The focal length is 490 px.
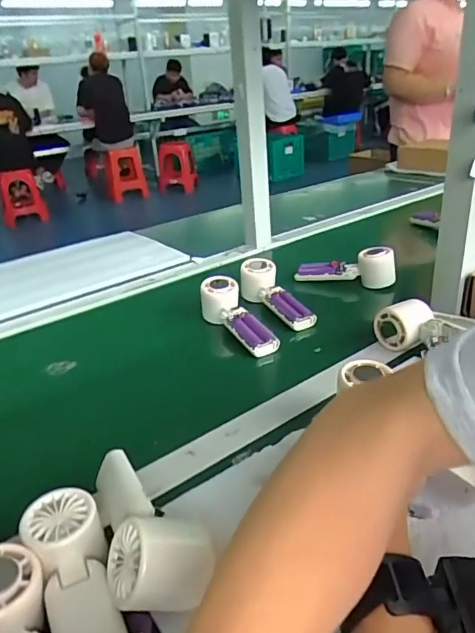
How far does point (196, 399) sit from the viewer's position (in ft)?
2.403

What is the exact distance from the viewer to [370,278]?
80.4 cm

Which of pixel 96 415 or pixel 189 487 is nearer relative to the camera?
pixel 189 487

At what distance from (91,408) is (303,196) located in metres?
1.011

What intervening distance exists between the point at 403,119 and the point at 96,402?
5.288 feet

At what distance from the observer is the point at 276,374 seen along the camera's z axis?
2.393ft

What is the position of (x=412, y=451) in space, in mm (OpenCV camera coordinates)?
(92, 71, 257)

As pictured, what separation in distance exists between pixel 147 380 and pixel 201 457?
10.29 inches

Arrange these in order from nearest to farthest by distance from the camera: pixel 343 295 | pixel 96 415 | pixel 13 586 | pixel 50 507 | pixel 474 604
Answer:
pixel 474 604, pixel 13 586, pixel 50 507, pixel 96 415, pixel 343 295

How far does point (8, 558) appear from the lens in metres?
0.333

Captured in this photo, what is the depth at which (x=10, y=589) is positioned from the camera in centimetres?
31.5

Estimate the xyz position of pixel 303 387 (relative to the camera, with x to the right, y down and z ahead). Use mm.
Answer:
(77, 83, 569)

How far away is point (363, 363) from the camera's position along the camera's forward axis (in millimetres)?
489

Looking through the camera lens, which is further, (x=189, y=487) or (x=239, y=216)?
(x=239, y=216)

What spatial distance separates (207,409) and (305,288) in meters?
0.276

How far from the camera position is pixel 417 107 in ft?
5.903

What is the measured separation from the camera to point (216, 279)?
0.730 meters

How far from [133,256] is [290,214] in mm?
670

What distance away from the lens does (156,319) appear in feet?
2.587

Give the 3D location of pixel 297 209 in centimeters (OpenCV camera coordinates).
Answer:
(18.5, -33.1, 151.5)

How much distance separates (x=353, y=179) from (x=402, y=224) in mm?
328

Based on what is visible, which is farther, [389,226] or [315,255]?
[389,226]

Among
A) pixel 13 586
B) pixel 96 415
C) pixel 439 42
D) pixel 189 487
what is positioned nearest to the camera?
pixel 13 586
